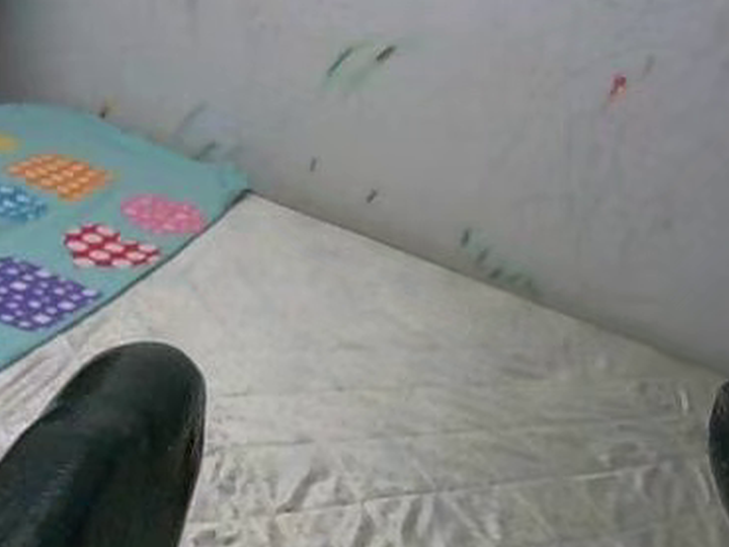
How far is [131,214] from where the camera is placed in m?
1.181

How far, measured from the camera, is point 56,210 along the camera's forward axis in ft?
3.681

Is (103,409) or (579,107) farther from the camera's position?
(579,107)

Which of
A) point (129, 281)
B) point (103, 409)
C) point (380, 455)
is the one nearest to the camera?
point (103, 409)

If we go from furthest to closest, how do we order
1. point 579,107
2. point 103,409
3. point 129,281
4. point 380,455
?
point 579,107 > point 129,281 > point 380,455 > point 103,409

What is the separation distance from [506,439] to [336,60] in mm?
740

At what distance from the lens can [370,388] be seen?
0.950 metres

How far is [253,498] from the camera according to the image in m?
0.714

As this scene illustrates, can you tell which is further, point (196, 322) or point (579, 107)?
point (579, 107)

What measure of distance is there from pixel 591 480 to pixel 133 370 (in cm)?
89.4

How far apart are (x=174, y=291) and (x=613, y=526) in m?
0.594

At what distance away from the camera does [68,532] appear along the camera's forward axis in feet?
0.210

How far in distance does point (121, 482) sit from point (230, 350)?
874 millimetres

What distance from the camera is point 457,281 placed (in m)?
1.358

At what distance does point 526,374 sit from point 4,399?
26.18 inches

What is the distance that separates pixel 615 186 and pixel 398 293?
414mm

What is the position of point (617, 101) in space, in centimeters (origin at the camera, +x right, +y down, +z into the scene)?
(40.6, -27.3, 129.1)

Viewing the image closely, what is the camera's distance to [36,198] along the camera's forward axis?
3.713 feet

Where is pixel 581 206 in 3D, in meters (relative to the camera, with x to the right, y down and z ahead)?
(0.367, -0.112, 1.347)

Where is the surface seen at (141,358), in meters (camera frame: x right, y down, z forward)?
(-0.025, 0.010, 0.093)

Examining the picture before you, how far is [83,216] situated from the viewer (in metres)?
1.130

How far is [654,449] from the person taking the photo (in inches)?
40.20

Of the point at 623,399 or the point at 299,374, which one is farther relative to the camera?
the point at 623,399
